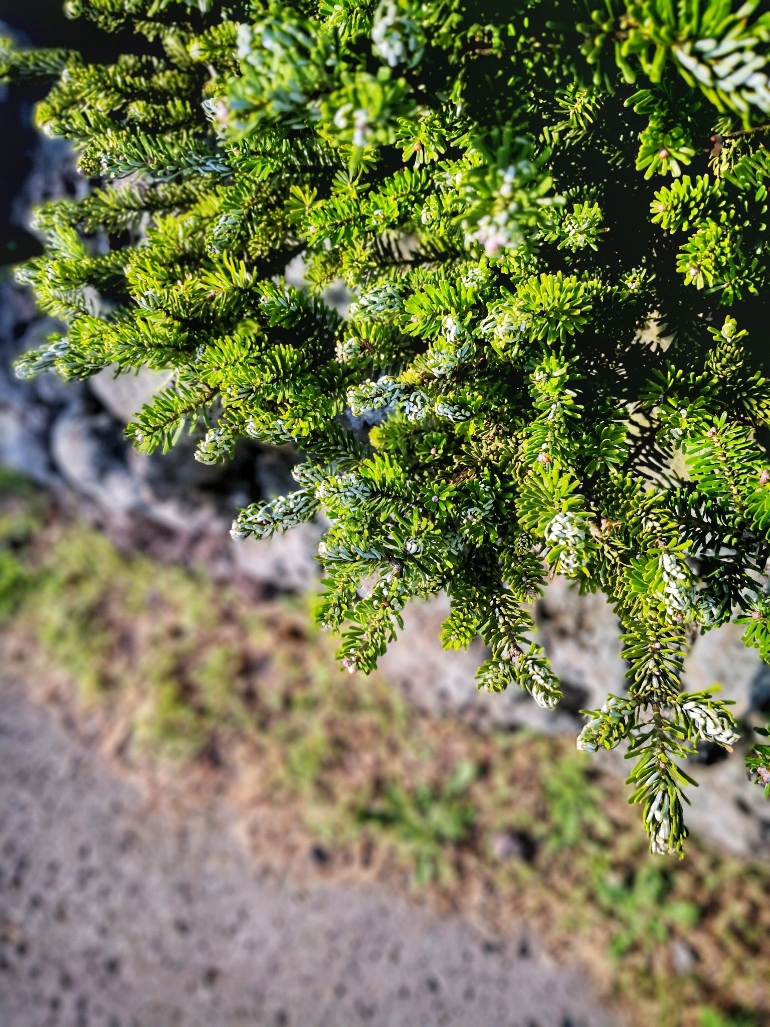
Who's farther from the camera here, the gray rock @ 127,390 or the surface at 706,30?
the gray rock @ 127,390

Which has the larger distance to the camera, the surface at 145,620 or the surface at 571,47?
the surface at 145,620

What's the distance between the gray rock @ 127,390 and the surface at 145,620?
44.0 cm

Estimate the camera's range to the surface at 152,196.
61.6 cm

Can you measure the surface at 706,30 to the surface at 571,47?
8.1 cm

